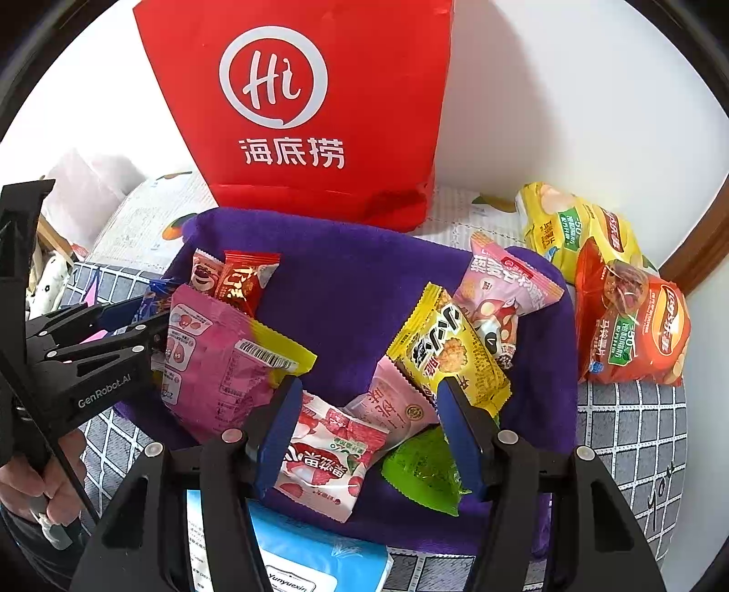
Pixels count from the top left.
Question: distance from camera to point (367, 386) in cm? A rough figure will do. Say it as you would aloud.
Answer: Nineteen centimetres

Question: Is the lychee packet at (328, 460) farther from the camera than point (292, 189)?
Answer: No

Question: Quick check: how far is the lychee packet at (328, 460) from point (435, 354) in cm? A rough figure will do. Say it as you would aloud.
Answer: Nine centimetres

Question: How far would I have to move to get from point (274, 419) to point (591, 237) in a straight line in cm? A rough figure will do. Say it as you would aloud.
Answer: Twenty-seven centimetres

